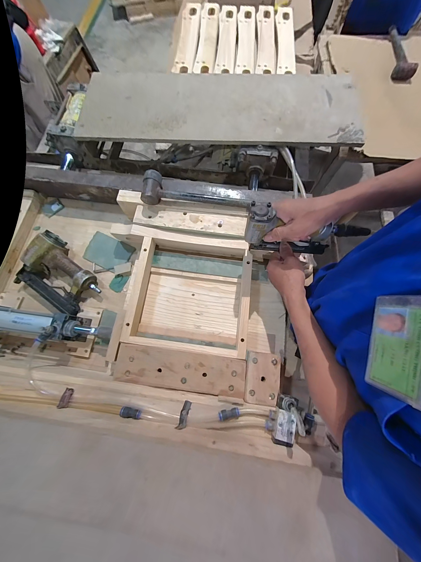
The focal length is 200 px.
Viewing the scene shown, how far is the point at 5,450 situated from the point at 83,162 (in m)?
0.774

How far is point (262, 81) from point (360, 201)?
0.562 metres

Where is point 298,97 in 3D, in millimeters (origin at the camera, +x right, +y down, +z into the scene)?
(265, -551, 607)

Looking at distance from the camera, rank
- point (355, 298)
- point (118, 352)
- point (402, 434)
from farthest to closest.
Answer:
point (118, 352), point (355, 298), point (402, 434)

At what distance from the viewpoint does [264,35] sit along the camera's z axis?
2.579 ft

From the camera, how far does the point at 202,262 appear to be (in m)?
0.562

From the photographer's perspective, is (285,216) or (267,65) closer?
(285,216)

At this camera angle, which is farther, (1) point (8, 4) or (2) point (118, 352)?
(1) point (8, 4)

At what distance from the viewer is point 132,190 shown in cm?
57.1

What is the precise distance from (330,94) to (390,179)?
1.614 ft

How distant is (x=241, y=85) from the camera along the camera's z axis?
61.7cm

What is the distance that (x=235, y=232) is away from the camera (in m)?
0.536

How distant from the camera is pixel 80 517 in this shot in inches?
11.75

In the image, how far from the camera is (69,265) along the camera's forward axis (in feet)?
1.780

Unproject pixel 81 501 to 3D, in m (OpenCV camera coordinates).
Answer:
(-0.197, 0.335, 0.308)

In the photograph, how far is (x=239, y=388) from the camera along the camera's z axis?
17.10 inches

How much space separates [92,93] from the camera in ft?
2.105

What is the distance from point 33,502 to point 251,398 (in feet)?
1.261

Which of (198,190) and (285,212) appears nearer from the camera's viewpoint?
(285,212)

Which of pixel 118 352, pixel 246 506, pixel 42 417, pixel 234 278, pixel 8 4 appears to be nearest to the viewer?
pixel 246 506

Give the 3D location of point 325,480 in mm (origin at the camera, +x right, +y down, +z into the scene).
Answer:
(185, 319, 322)

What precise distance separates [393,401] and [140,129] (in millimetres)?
793

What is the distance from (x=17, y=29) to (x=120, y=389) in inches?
61.73
